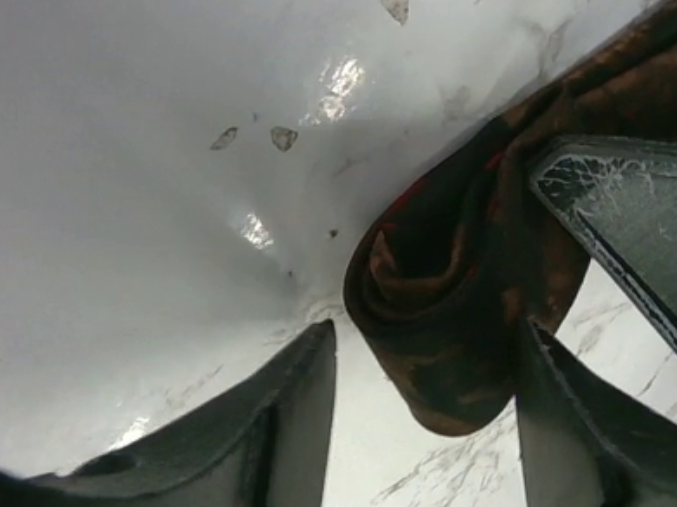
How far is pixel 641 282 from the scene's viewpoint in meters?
0.15

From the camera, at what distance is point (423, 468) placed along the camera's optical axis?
227 millimetres

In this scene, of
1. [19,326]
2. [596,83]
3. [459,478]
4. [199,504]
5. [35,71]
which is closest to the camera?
[199,504]

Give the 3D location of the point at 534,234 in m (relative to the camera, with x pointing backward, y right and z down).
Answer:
(-0.151, 0.045, -0.004)

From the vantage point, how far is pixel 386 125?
141 mm

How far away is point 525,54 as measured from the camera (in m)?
0.15

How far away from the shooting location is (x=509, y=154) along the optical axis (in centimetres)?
14.9

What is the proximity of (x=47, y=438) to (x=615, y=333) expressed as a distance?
199 mm

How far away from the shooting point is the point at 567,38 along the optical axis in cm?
15.5

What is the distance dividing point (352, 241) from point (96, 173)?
0.06 meters

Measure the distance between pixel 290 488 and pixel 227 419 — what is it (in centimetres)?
1.7

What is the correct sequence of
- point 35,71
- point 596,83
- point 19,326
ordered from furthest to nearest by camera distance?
point 596,83, point 19,326, point 35,71

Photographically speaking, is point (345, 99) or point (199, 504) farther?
point (345, 99)

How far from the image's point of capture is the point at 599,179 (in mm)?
142

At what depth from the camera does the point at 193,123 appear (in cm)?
11.9

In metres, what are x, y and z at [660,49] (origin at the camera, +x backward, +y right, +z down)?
(-0.163, 0.082, -0.052)

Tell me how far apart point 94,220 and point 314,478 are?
0.06m

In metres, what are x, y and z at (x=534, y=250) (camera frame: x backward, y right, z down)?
(-0.151, 0.045, -0.001)

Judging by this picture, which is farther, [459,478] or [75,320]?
[459,478]

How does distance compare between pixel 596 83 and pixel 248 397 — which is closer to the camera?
pixel 248 397

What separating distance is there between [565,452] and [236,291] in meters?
0.08

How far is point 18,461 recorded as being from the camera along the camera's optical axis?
13.9 centimetres

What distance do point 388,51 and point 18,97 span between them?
0.06 meters
